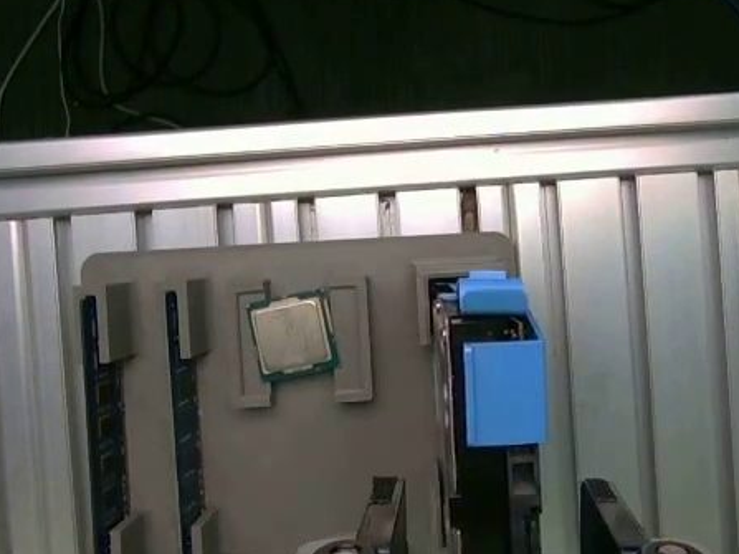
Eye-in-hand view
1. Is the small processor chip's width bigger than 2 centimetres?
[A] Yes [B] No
A
